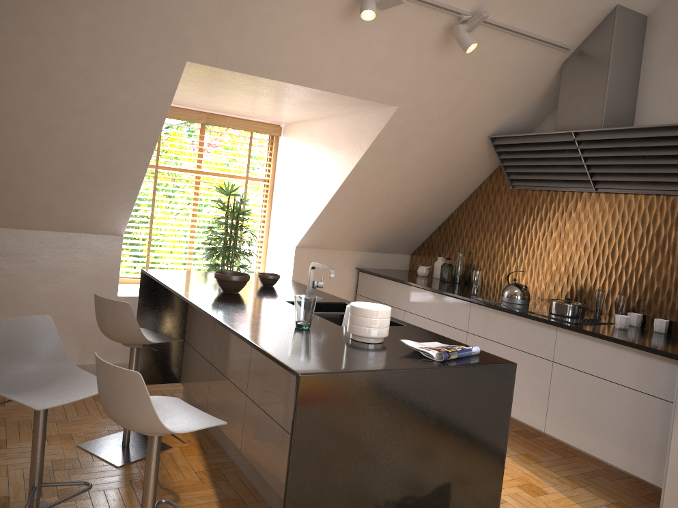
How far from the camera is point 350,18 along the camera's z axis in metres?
3.34

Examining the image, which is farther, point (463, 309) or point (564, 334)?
point (463, 309)

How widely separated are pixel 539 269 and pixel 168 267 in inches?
122

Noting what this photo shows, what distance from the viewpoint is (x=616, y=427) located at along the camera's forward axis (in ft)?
10.8

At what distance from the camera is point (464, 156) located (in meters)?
4.74

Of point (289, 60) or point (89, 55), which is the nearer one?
point (89, 55)

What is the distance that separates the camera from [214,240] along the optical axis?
5041 millimetres

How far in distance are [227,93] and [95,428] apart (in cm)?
236

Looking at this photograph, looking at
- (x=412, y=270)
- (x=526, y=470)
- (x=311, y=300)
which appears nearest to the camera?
(x=311, y=300)

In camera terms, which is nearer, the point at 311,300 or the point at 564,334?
the point at 311,300

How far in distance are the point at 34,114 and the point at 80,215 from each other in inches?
39.8

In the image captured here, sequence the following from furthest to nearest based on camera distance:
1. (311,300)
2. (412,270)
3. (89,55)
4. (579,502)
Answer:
(412,270), (579,502), (89,55), (311,300)

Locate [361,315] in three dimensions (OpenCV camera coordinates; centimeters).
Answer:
(9, 26, 254)

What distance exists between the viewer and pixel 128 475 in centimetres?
312

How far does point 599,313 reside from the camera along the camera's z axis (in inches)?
156

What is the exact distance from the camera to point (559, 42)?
3895 millimetres

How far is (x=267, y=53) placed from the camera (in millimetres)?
3416

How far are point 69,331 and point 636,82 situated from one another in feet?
14.1

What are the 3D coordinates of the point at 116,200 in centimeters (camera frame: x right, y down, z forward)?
(-155, -37, 421)

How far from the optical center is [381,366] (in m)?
2.21

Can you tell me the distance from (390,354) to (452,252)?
3.14 m

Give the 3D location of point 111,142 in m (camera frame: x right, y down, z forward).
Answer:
(-1.41, -0.69, 3.72)

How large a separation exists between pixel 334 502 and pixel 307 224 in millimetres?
3211
